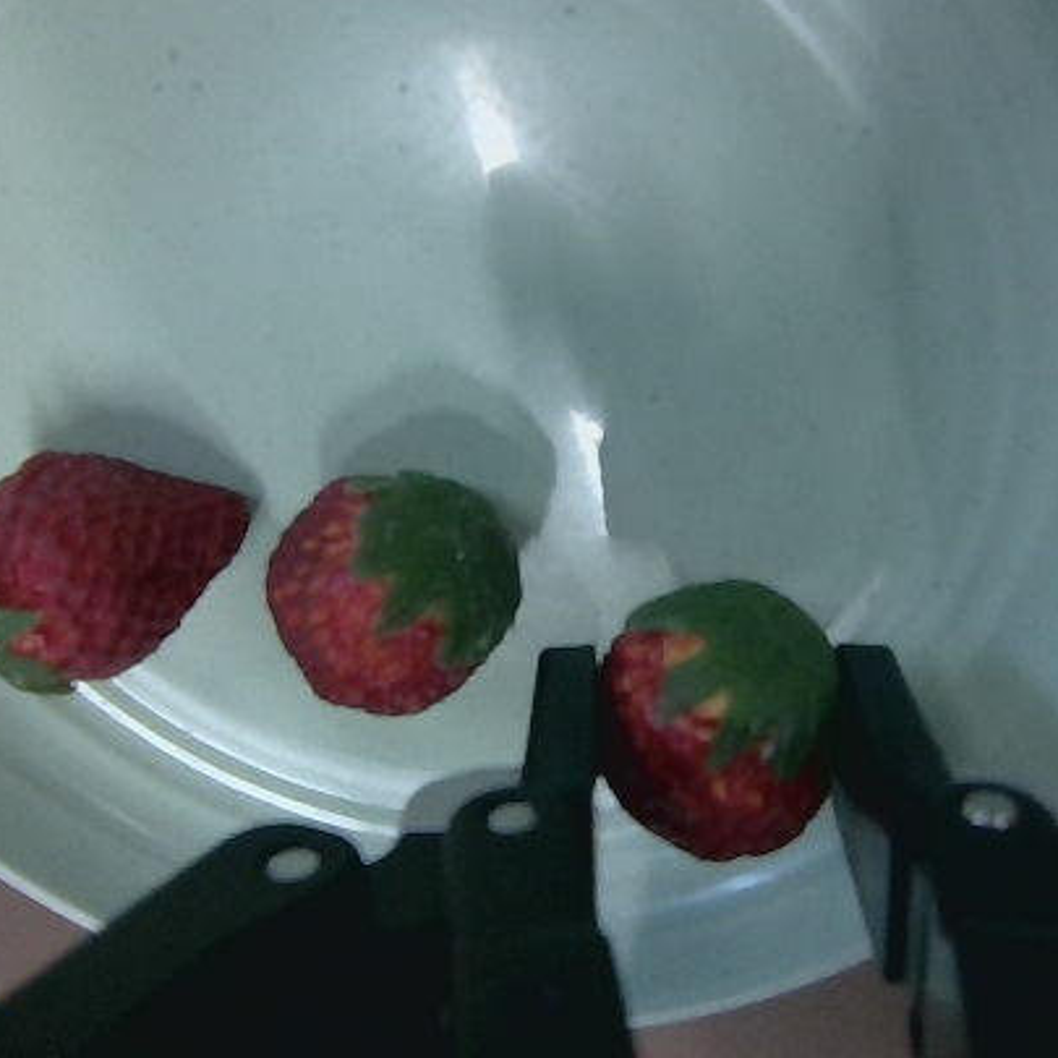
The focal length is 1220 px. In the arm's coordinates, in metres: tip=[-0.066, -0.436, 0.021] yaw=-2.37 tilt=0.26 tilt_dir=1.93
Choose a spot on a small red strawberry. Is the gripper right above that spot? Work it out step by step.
Small red strawberry: pixel (84, 555)
Where the gripper would land: (719, 722)
Error right in the picture ≈ -0.081 m
Error up in the picture ≈ 0.023 m
Picture right, in the arm's axes = (cos(yaw), sin(yaw)) = (cos(-2.37), sin(-2.37)) = (-0.717, -0.697)
Picture up, in the arm's axes = (-sin(yaw), cos(yaw)) = (0.697, -0.717)
Move = error right * picture right + error up * picture up = -0.081 * (-0.717, -0.697) + 0.023 * (0.697, -0.717) = (0.074, 0.040) m
New position = tip + move = (-0.066, -0.436) + (0.074, 0.040) = (0.008, -0.396) m
Length of the move = sqrt(0.074^2 + 0.040^2) = 0.084 m
Lined up (within 0.02 m)? 0.084 >= 0.02, so no
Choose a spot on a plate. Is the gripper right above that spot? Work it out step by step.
Plate: pixel (711, 184)
Where the gripper would land: (719, 722)
Error right in the picture ≈ -0.002 m
Error up in the picture ≈ 0.067 m
Picture right, in the arm's axes = (cos(yaw), sin(yaw)) = (cos(-2.37), sin(-2.37)) = (-0.717, -0.697)
Picture up, in the arm's axes = (-sin(yaw), cos(yaw)) = (0.697, -0.717)
Move = error right * picture right + error up * picture up = -0.002 * (-0.717, -0.697) + 0.067 * (0.697, -0.717) = (0.048, -0.047) m
New position = tip + move = (-0.066, -0.436) + (0.048, -0.047) = (-0.018, -0.483) m
Length of the move = sqrt(0.048^2 + (-0.047)^2) = 0.067 m
Lined up (within 0.02 m)? 0.067 >= 0.02, so no
